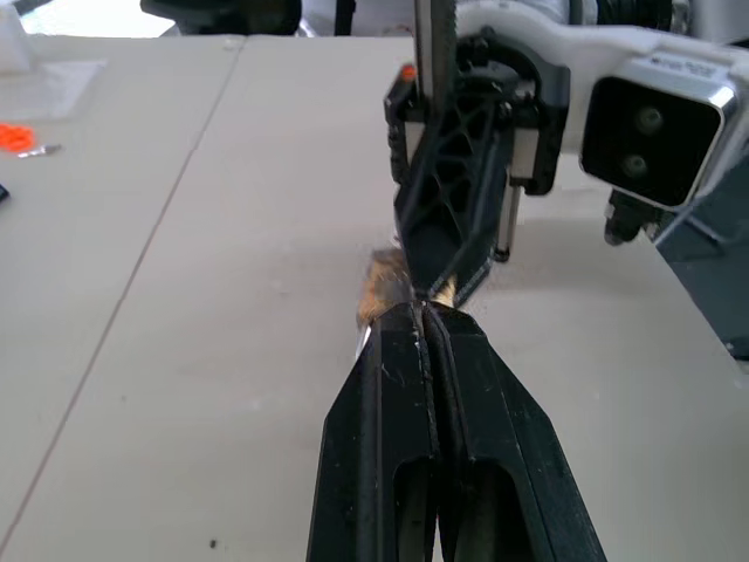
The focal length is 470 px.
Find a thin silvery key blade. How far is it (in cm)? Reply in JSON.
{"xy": [433, 41], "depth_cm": 13.3}
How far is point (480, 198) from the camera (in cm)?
11.9
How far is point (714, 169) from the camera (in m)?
0.14
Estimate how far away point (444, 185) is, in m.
0.12
